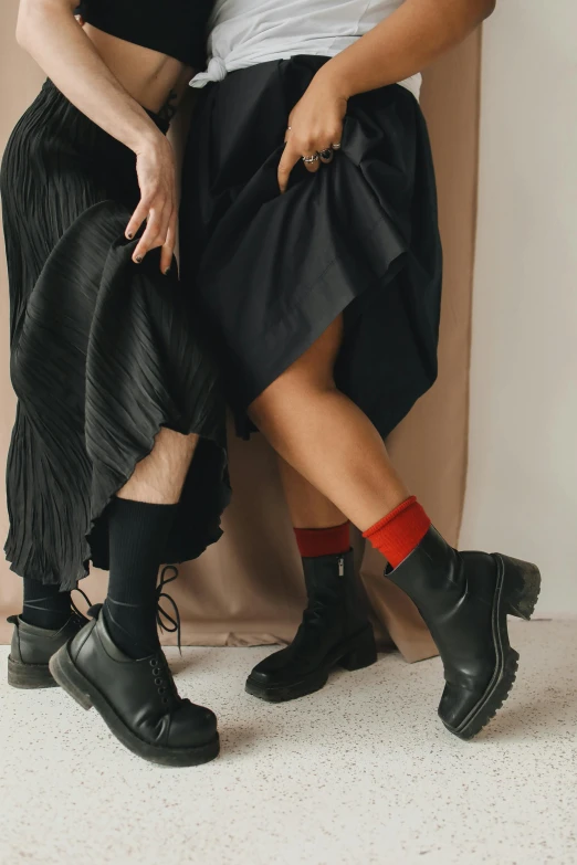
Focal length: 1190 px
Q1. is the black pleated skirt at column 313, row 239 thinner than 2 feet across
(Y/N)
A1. Y

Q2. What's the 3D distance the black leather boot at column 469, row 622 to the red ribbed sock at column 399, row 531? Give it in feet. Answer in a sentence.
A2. The red ribbed sock at column 399, row 531 lies at a distance from the black leather boot at column 469, row 622 of about 0.5 feet.

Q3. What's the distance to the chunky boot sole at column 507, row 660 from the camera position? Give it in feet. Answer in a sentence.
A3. The chunky boot sole at column 507, row 660 sits 5.3 feet from the camera.

